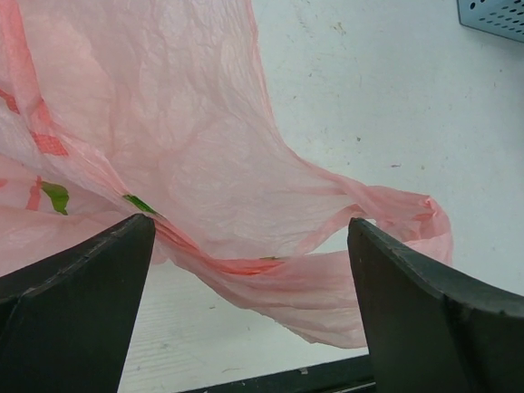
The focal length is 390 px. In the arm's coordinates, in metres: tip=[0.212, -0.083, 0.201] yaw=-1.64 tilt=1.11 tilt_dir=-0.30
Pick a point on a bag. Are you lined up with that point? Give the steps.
Bag: at (75, 114)
Going straight down, the gripper lands at: (159, 237)
Gap right in the image ≈ -0.071 m
Gap up in the image ≈ 0.094 m
Image right, in the arm's axes = (cos(yaw), sin(yaw)) = (cos(-1.64), sin(-1.64)) = (-0.069, -0.998)
Image up, in the arm's axes = (-sin(yaw), cos(yaw)) = (0.998, -0.069)
Move = gap right × image right + gap up × image up = -0.071 × (-0.069, -0.998) + 0.094 × (0.998, -0.069) = (0.099, 0.064) m
Target = tip + move = (0.212, -0.083) + (0.099, 0.064) = (0.311, -0.019) m
Length of the move = √(0.099² + 0.064²) = 0.118 m
Lined up (within 0.02 m)? 0.118 ≥ 0.02, so no
